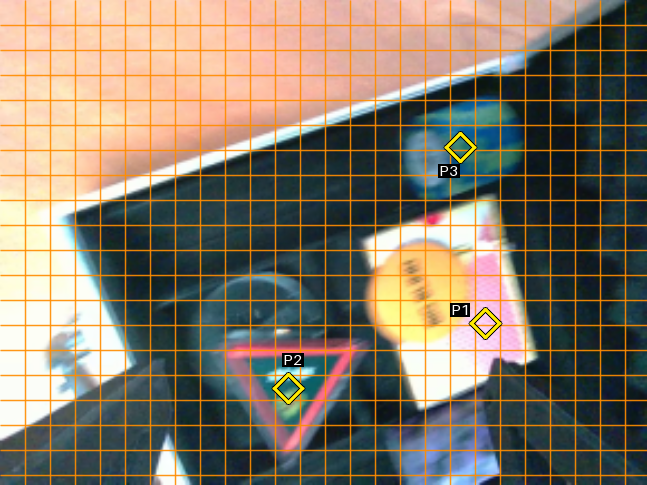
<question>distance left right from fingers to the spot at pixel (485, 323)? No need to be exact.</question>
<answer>0.08 m right.</answer>
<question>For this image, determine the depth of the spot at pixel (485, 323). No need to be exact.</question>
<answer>0.20 m.</answer>
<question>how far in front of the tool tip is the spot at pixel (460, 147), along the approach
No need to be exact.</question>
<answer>0.10 m.</answer>
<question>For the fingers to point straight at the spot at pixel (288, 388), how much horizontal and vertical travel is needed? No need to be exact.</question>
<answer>0.02 m left / 0.07 m down.</answer>
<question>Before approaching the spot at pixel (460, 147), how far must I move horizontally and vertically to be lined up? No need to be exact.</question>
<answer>0.06 m right / 0.03 m up.</answer>
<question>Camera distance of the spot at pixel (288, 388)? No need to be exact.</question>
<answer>0.19 m.</answer>
